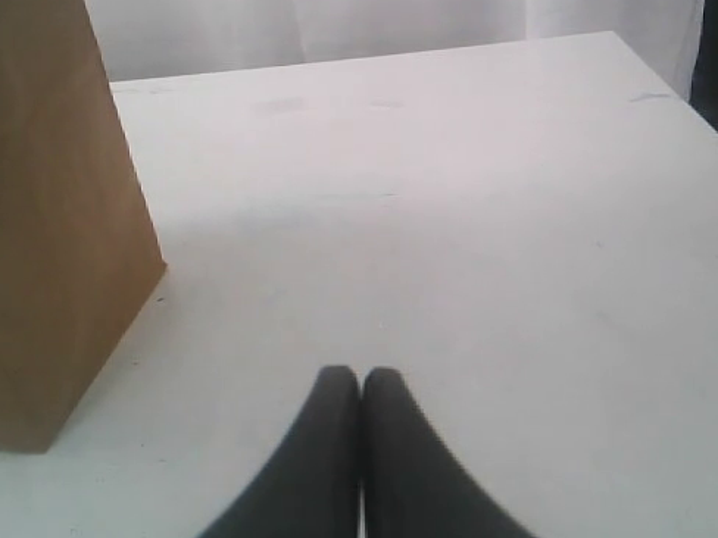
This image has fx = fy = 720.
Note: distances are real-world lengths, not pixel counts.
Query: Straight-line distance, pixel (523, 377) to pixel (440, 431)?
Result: about 5.1 centimeters
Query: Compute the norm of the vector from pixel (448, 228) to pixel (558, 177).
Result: about 9.5 centimeters
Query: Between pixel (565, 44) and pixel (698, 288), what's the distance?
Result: about 38.4 centimeters
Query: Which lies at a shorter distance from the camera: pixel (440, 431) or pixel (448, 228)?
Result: pixel (440, 431)
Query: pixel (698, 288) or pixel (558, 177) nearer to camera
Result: pixel (698, 288)
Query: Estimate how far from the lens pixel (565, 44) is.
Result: about 69.3 centimeters
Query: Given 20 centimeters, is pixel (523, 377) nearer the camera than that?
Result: no
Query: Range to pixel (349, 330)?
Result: about 38.5 centimeters
